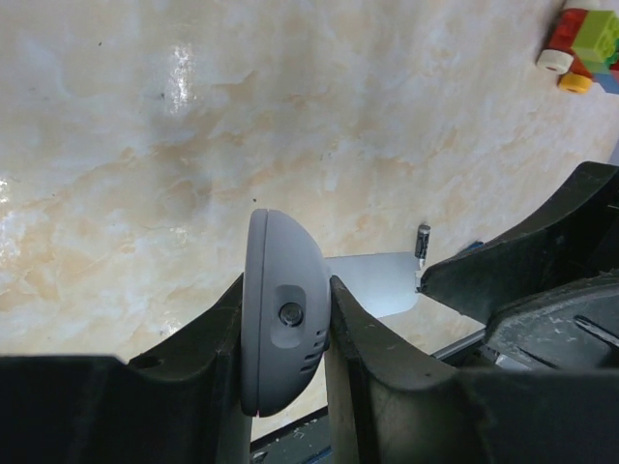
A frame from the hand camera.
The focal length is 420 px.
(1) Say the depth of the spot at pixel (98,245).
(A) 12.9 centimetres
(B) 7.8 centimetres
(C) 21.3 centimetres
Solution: (C)
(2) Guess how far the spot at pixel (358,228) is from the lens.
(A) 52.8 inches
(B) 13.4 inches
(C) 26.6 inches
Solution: (B)
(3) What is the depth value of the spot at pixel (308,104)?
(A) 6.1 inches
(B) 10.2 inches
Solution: (B)
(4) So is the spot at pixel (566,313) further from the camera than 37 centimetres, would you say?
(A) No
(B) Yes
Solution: (A)
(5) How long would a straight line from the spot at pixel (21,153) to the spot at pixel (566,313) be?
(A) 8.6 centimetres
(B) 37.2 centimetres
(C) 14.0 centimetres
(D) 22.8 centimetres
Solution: (D)
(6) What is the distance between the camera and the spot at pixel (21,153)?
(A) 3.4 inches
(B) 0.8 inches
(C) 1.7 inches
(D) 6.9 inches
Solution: (D)
